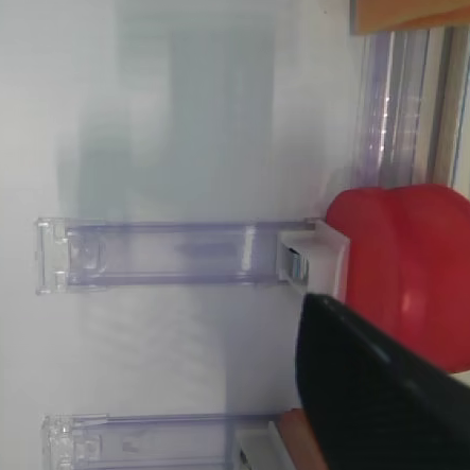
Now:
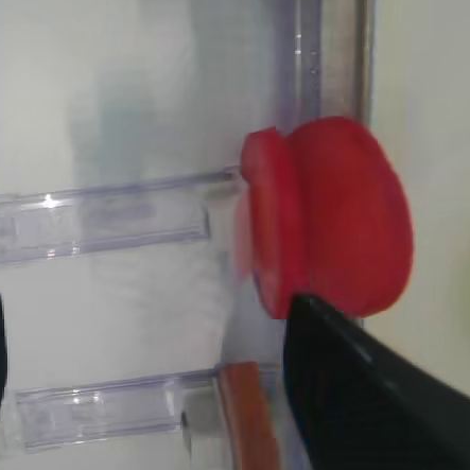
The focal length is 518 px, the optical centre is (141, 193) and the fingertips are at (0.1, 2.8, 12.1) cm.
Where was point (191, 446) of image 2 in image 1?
out of view
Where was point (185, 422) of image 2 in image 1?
[244, 461]
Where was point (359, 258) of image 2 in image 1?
[467, 317]
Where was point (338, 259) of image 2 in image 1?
[447, 316]
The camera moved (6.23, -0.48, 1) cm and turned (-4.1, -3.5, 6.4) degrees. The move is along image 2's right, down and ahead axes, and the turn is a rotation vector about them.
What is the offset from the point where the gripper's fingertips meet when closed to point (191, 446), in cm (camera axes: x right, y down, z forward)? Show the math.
Match in image 1: out of view, so can't triangulate
Estimated depth: about 25.4 cm
Right of the camera: about 2.4 cm
Down from the camera: about 12.2 cm
From the fingertips = (right, down, depth) - fingertips = (2.4, 12.2, 25.4) - (0.1, 2.8, 12.1) = (2.3, 9.4, 13.3) cm
Between the fingers? no
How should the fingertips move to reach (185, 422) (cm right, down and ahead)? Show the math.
Match in image 1: (244, 461)
Lens distortion: small
With the camera's turn undone = (244, 461) rotated by (4.1, 3.5, -6.4) degrees = (300, 405)
Shift in x = 300 - 185 = 115 px
Pixels from centre = 300 - 141 = 159 px
Depth = (focal length * move right - pixels from centre * move ahead) / shift = (518 * 6.23 - 159 * 1) / 115 = (3227.14 - 159) / 115 = 3068.14 / 115 = 26.7 cm
Right of the camera = (x - centre x) * depth / focal length = (185 - 141) * 26.7 / 518 = 2.3 cm
Down from the camera = (y - centre y) * depth / focal length = (422 - 193) * 26.7 / 518 = 11.8 cm
From the fingertips = (right, down, depth) - fingertips = (2.3, 11.8, 26.7) - (0.1, 2.8, 12.1) = (2.2, 9.0, 14.6) cm
Between the fingers? no
